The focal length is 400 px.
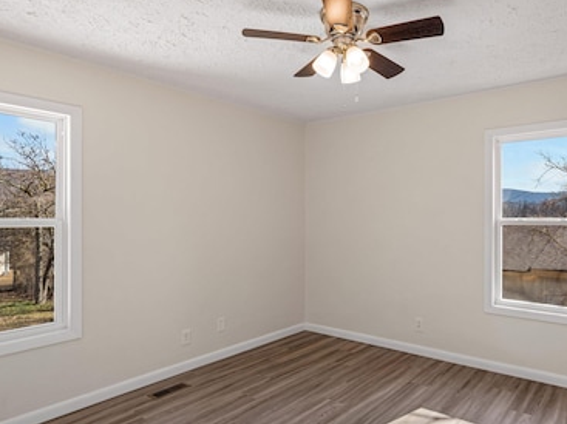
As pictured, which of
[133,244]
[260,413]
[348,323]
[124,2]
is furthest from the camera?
[348,323]

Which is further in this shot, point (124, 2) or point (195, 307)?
point (195, 307)

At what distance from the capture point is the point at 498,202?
3.40 meters

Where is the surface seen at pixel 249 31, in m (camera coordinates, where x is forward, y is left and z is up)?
(2.01, 0.14, 0.87)

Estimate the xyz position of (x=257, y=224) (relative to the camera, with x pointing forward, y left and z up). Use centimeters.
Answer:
(449, 24, -13)

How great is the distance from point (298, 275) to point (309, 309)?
0.44 m

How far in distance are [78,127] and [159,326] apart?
1.72 m

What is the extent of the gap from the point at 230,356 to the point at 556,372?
2988mm

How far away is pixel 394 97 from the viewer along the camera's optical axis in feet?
12.4

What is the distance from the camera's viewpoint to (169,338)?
3803 millimetres

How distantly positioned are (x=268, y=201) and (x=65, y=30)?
2.38 metres

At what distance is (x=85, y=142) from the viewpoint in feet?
10.9

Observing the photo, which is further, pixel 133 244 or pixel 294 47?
pixel 133 244

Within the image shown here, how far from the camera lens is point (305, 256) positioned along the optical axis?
4989 mm

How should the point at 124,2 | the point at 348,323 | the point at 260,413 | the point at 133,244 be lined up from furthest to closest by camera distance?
the point at 348,323 → the point at 133,244 → the point at 260,413 → the point at 124,2

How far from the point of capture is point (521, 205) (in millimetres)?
3292

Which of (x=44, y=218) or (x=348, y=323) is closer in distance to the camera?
(x=44, y=218)

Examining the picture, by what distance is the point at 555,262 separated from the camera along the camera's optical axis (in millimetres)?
3091

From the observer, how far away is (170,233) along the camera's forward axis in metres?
3.81

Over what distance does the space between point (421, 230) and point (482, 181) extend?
2.60 ft

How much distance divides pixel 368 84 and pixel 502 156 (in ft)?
4.59

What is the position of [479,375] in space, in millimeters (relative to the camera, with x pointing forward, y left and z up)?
(3308, -1737, -1449)

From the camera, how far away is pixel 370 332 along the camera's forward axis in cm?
435
